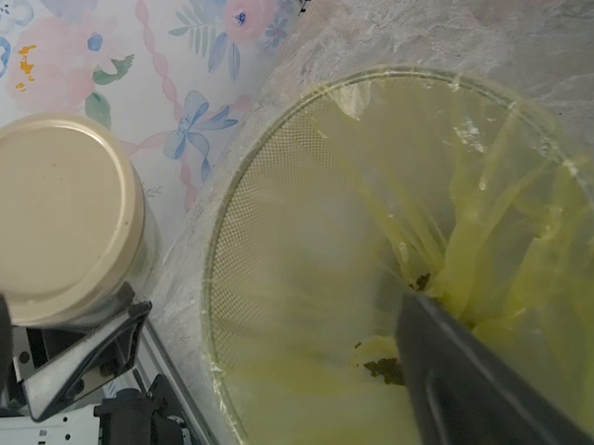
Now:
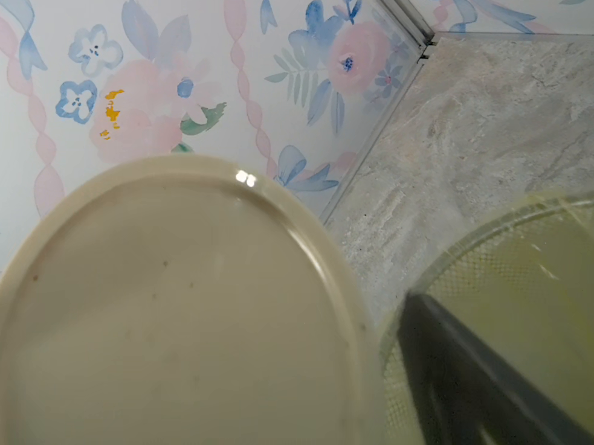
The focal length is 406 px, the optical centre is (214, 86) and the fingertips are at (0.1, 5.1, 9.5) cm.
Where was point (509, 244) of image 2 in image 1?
[301, 120]
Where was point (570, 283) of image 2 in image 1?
[333, 139]
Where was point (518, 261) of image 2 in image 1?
[308, 131]
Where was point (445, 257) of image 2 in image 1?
[264, 134]
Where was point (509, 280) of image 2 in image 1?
[306, 146]
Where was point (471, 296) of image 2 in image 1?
[283, 159]
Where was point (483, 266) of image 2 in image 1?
[288, 137]
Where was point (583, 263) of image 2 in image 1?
[337, 124]
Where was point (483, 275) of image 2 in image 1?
[289, 143]
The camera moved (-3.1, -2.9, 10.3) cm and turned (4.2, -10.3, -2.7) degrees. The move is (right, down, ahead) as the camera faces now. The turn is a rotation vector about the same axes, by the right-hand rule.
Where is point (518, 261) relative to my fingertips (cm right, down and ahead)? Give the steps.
Match in image 1: (308, 131)
Lens distortion: small
With the camera's turn undone = (308, 131) rotated by (-4.2, 10.3, 2.7) degrees = (388, 172)
Shift in x = 388 - 518 = -130 px
Pixels from centre = 388 - 214 = 174 px
Depth = (focal length * move right - pixels from centre * move ahead) / shift = (406 * (-3.1) - 174 * 10.3) / (-130) = (-1258.6 - 1792.2) / (-130) = -3050.8 / (-130) = 23.5 cm
Right of the camera ~ 17.7 cm
Down from the camera ~ 9.5 cm
Offset = (right, down, depth) - fingertips = (17.7, 9.5, 23.5) - (0.1, 5.1, 9.5) = (17.6, 4.4, 14.0) cm
Is that point where the fingertips would close? no
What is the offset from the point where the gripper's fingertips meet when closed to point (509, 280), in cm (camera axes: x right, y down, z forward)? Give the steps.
Match in image 1: (306, 146)
Lens distortion: small
With the camera's turn undone = (306, 146) rotated by (-4.2, 10.3, 2.7) degrees = (385, 188)
Shift in x = 385 - 509 = -124 px
Pixels from centre = 385 - 214 = 171 px
Depth = (focal length * move right - pixels from centre * move ahead) / shift = (406 * (-3.1) - 171 * 10.3) / (-124) = (-1258.6 - 1761.3) / (-124) = -3019.9 / (-124) = 24.4 cm
Right of the camera ~ 17.8 cm
Down from the camera ~ 10.9 cm
Offset = (right, down, depth) - fingertips = (17.8, 10.9, 24.4) - (0.1, 5.1, 9.5) = (17.7, 5.8, 14.9) cm
Is that point where the fingertips would close? no
